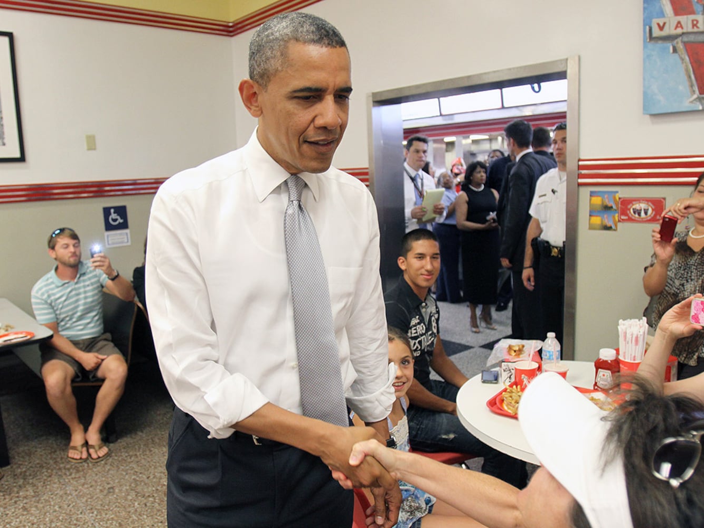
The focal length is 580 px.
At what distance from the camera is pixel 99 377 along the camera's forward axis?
3738mm

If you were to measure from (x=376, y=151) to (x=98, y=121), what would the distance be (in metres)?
2.40

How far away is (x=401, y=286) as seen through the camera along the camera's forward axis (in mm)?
2896

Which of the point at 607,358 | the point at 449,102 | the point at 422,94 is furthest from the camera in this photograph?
the point at 449,102

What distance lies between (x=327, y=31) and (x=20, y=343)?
2.78m

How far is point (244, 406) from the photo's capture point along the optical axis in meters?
1.15

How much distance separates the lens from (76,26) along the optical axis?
4714 millimetres

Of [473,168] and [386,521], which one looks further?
[473,168]

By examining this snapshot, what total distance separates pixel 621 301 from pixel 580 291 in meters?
0.23

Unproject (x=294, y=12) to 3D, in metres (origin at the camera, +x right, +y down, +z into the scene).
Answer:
(-0.12, -0.53, 1.20)

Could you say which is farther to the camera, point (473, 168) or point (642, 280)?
point (473, 168)

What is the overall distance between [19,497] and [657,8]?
4.14 m

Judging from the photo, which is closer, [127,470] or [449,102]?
[127,470]

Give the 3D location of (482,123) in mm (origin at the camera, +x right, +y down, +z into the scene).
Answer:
(2147, -2309, 9512)

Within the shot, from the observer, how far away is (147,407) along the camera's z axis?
4239 millimetres

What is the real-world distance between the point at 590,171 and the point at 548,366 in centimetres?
134

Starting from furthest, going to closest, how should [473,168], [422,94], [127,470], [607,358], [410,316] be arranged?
[473,168] → [422,94] → [127,470] → [410,316] → [607,358]

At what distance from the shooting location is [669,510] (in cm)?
76

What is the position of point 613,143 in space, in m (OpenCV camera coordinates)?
(1.42, -0.65, 3.14)

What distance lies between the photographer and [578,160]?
10.7 feet

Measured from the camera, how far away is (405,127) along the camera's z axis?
10.1 meters

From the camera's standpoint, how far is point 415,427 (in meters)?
2.62

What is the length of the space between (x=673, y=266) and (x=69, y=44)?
4667mm
